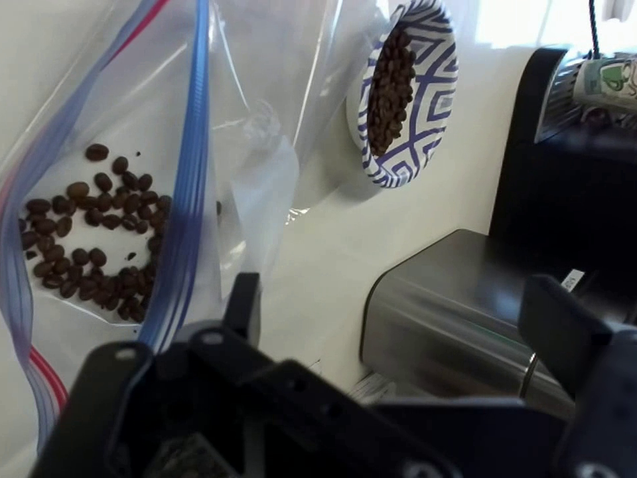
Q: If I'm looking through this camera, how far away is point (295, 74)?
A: 32.5 centimeters or so.
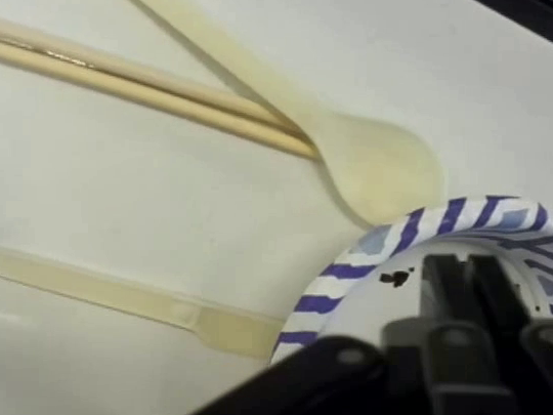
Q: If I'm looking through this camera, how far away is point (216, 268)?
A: 27.2 centimeters or so.
